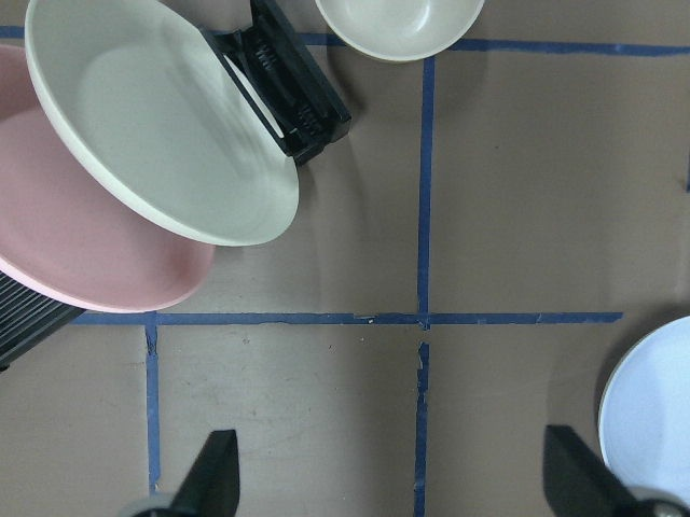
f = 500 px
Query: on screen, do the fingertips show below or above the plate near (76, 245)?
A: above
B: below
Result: B
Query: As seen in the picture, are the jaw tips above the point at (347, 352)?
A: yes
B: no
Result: B
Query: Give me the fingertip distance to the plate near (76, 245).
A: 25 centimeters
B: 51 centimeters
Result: A
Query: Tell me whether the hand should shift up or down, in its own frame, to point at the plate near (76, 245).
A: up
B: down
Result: A
